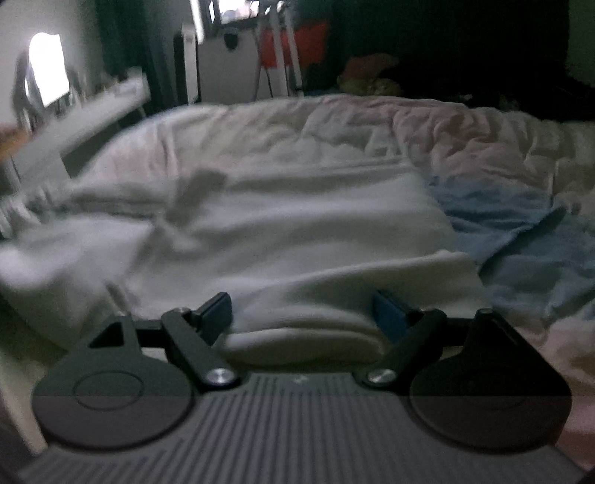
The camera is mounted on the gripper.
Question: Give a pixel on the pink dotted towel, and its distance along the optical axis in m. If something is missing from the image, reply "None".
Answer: None

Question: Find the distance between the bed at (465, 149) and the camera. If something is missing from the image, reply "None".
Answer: 0.375 m

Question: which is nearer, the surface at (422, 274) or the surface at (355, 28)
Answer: the surface at (422, 274)

